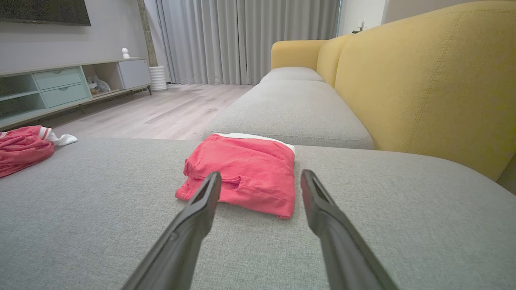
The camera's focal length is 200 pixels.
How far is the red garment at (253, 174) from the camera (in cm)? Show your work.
Actual size ≈ 14.7 cm
Edge pixels: (185, 161), (294, 182)
Apparent size = √((294 - 185)² + (182 - 161)²) = 111 px
Distance = focal length × actual size / apparent size = 200 × 14.7 / 111 = 26.5 cm
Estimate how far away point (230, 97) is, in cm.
265.5
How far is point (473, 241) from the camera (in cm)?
21.0
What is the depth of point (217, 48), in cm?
343.5
